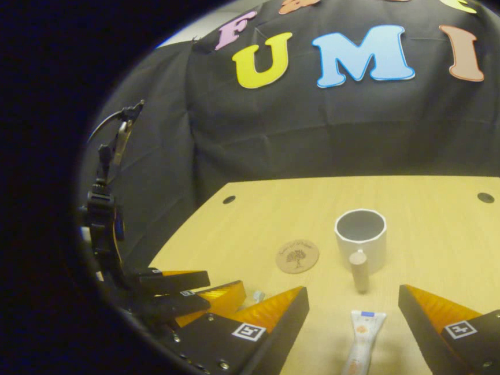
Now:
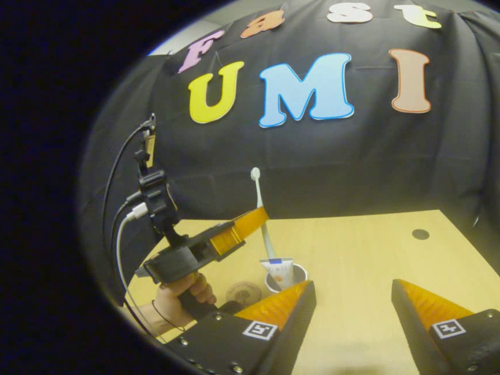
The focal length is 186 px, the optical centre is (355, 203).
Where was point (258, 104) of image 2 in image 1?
[314, 67]
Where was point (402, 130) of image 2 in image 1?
[460, 95]
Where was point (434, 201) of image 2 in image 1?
[494, 167]
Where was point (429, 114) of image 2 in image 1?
[483, 83]
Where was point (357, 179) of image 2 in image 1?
[421, 139]
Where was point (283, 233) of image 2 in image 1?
[343, 191]
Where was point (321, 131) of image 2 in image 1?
[382, 91]
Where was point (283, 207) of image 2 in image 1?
[346, 162]
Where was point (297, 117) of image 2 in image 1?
[357, 77]
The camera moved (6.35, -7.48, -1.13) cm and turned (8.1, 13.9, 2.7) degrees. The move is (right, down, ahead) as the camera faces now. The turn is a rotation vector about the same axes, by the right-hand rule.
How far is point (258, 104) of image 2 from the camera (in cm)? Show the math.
Match in image 1: (314, 67)
Lens distortion: too large to triangulate
Depth by eye: about 55.2 cm
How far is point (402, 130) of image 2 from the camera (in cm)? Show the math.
Match in image 1: (460, 95)
Lens distortion: too large to triangulate
Depth by eye: about 60.7 cm
